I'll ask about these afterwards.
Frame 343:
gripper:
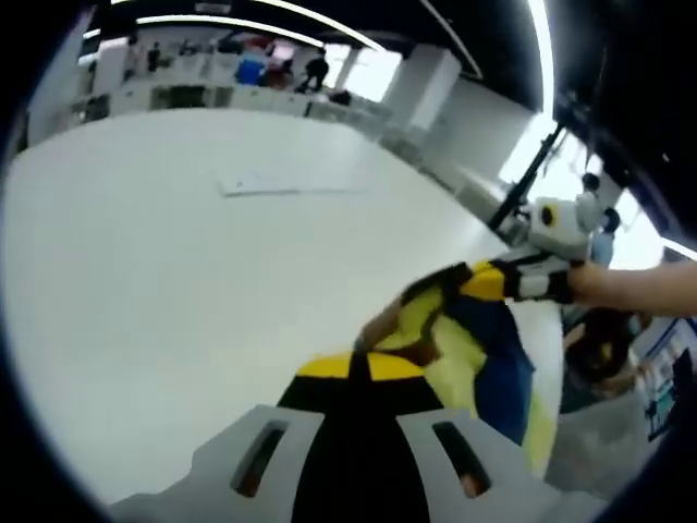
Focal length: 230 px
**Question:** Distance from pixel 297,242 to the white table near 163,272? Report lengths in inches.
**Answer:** roughly 6.3 inches

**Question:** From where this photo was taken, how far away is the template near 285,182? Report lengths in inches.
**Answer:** roughly 14.5 inches

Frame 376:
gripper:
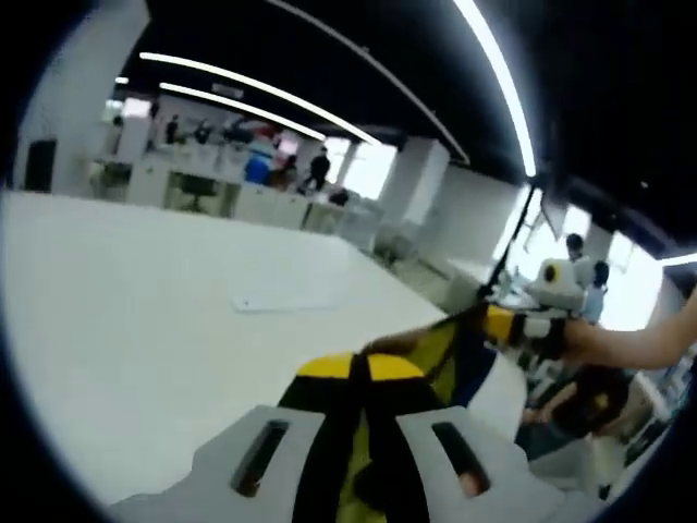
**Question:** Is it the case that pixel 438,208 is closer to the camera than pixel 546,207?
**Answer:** no

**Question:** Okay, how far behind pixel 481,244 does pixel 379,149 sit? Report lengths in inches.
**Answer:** roughly 64.1 inches

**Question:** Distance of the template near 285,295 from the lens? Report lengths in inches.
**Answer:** roughly 22.4 inches

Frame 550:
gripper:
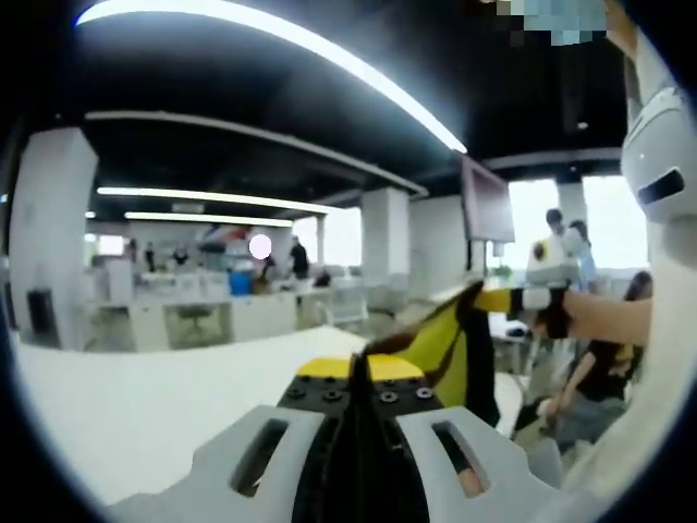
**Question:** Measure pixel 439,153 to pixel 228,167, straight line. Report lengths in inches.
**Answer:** roughly 150.6 inches

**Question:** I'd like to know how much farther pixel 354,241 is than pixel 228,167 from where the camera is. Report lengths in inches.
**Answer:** roughly 107.0 inches

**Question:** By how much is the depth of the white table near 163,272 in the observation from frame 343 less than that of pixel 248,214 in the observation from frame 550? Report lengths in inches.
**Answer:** 251.2 inches

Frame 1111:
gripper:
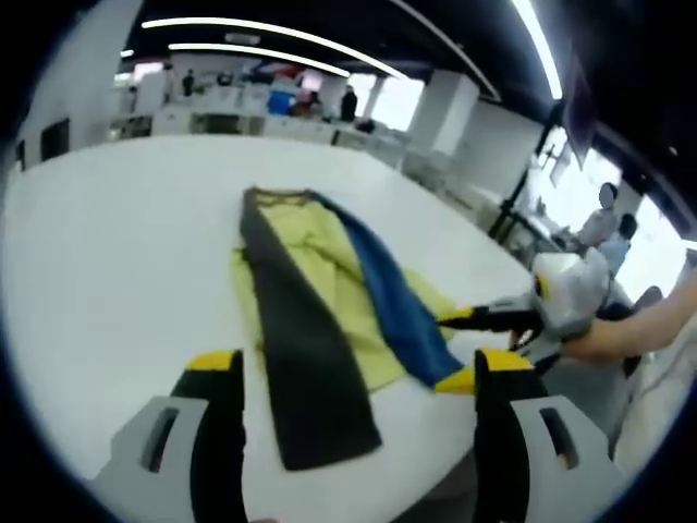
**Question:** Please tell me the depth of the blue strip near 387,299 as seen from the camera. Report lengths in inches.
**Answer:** roughly 11.2 inches

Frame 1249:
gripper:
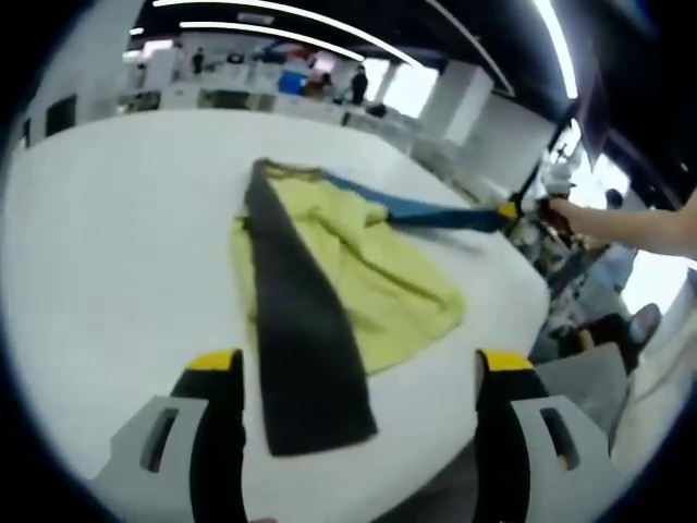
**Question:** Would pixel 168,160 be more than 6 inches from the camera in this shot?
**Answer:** yes

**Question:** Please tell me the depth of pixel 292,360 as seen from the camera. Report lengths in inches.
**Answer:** roughly 6.2 inches

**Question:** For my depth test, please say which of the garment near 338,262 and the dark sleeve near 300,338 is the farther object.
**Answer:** the garment

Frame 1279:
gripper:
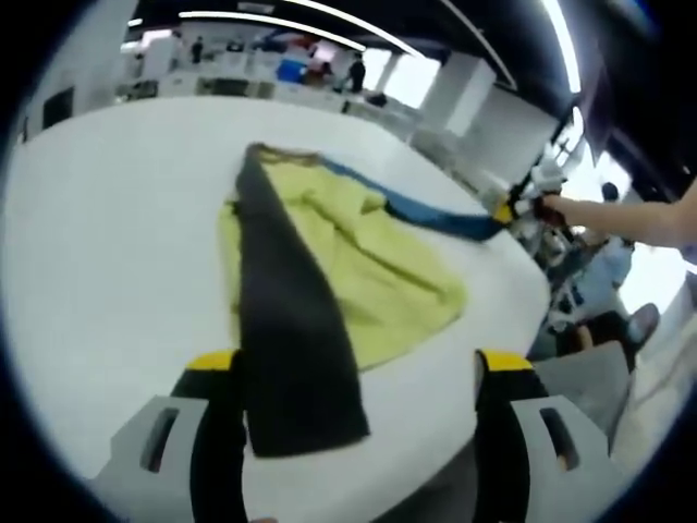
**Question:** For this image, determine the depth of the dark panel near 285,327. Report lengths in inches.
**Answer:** roughly 6.1 inches

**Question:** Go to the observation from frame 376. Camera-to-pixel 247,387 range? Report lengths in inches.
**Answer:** roughly 11.0 inches

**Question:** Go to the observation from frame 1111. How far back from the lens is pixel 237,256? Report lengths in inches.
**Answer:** roughly 10.9 inches

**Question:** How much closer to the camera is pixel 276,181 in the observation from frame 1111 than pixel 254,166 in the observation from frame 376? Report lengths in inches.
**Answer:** 62.0 inches

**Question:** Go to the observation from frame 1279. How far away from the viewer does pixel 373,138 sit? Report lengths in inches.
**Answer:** roughly 32.2 inches

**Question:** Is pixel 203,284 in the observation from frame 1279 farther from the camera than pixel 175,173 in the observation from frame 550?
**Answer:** no

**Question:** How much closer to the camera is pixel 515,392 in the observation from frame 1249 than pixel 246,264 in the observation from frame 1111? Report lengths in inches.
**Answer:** 8.1 inches

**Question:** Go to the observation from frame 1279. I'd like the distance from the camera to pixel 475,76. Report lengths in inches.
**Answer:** roughly 112.5 inches

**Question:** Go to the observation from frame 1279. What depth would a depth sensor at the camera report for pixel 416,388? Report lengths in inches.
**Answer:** roughly 7.3 inches

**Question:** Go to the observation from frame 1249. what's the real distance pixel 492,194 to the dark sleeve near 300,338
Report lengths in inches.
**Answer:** roughly 94.2 inches

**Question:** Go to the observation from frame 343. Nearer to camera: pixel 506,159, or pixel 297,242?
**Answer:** pixel 297,242

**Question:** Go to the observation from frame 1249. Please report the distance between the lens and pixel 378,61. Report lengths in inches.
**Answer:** roughly 210.3 inches

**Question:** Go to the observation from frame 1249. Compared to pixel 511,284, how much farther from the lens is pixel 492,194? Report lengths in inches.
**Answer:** roughly 60.3 inches

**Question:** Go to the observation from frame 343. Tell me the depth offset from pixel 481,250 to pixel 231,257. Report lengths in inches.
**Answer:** roughly -12.6 inches

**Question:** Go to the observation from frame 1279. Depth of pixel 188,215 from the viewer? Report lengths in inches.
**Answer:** roughly 8.7 inches

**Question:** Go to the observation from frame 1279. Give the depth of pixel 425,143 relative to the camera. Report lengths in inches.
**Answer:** roughly 124.1 inches

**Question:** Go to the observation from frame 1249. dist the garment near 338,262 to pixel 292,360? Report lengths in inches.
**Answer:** roughly 5.4 inches

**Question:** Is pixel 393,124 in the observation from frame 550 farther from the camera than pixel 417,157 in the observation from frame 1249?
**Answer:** no

